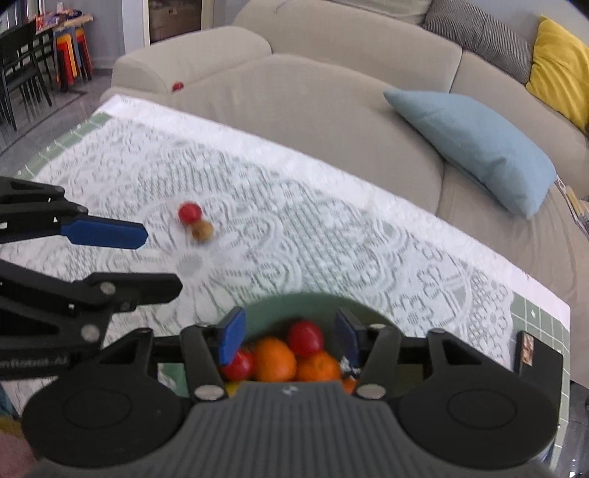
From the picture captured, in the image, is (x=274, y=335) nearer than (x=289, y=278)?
Yes

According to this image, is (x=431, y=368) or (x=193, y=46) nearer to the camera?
(x=431, y=368)

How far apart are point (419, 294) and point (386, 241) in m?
0.09

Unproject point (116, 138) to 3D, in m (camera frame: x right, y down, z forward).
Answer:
(-0.364, -0.227, 0.457)

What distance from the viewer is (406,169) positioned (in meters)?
0.51

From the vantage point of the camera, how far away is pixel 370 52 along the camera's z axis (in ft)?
2.74

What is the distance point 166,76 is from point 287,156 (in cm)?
53.2

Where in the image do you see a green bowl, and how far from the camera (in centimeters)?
[291,307], 22.8 centimeters

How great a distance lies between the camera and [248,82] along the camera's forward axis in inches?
25.64

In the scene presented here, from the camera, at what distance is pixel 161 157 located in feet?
1.42

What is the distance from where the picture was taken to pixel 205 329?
0.330 feet

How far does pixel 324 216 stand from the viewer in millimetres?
390

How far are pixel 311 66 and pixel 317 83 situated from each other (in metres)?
0.18

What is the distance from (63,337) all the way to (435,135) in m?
0.68

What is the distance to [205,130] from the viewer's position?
496 millimetres

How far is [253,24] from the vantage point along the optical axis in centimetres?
93.1

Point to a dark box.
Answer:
(539, 359)

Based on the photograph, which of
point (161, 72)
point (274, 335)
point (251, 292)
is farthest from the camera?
point (161, 72)

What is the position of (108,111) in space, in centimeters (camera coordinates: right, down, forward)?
(-47.0, -35.1, 52.9)
